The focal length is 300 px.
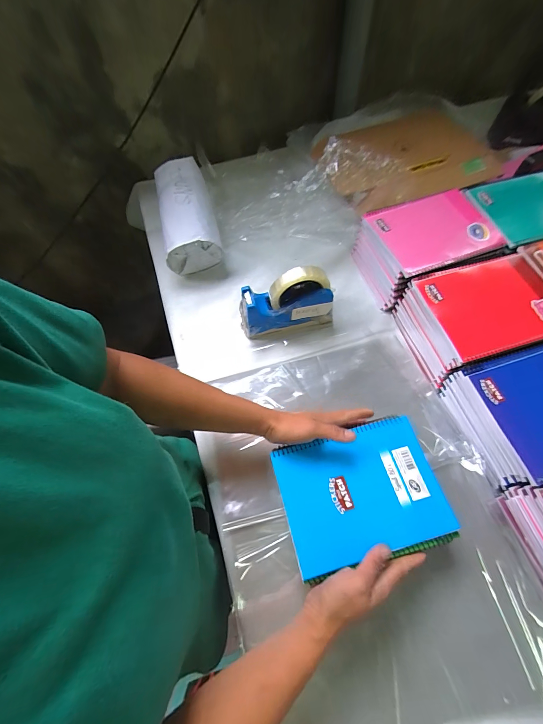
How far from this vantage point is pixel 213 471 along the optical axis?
0.448 metres

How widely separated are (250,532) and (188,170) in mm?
689

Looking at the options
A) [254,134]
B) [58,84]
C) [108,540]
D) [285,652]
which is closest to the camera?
[108,540]

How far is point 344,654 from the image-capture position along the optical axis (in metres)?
0.353

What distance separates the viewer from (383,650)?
1.180 ft

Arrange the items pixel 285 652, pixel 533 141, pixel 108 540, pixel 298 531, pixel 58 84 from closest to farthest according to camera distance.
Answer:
pixel 108 540 → pixel 285 652 → pixel 298 531 → pixel 58 84 → pixel 533 141

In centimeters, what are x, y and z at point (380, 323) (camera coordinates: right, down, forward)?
(20.3, -7.2, 55.0)

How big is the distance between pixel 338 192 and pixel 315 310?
22.2cm

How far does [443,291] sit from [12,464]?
531 millimetres

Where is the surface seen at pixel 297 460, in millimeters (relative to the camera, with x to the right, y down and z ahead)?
(35, 131, 397)

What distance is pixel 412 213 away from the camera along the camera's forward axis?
0.554m

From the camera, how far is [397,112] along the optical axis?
0.733 metres

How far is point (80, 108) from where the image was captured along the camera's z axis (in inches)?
25.27

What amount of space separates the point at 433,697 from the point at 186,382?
0.462m

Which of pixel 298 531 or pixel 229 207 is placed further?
pixel 229 207

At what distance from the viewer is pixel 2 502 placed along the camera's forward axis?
5.83 inches

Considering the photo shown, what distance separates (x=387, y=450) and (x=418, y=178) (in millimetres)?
560

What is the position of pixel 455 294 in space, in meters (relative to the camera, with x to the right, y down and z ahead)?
(0.283, -0.104, 0.456)

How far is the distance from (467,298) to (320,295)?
22.4 cm

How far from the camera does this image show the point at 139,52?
590 millimetres

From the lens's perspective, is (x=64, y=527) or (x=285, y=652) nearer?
(x=64, y=527)

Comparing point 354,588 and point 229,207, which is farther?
point 229,207

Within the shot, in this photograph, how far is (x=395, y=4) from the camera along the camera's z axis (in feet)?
2.175
